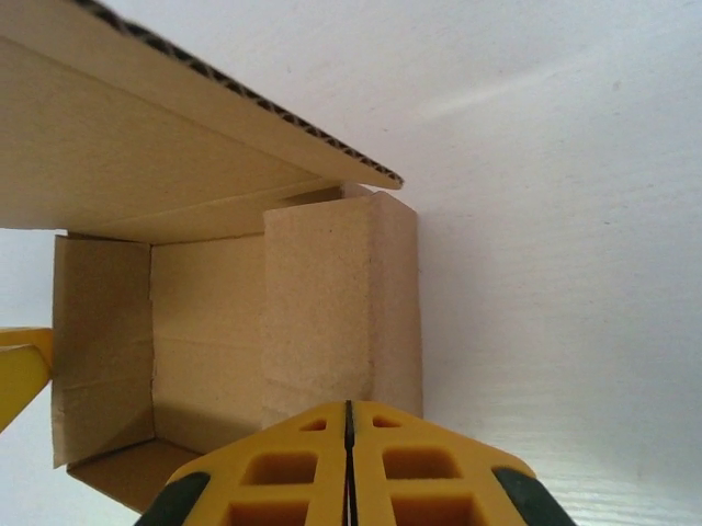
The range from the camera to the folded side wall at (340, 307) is 102mm.
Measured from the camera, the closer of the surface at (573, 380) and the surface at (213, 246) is the surface at (573, 380).
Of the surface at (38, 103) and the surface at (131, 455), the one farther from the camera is the surface at (131, 455).
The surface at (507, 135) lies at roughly 119mm from the camera.
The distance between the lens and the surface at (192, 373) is 185mm.
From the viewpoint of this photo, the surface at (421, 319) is 132mm away.
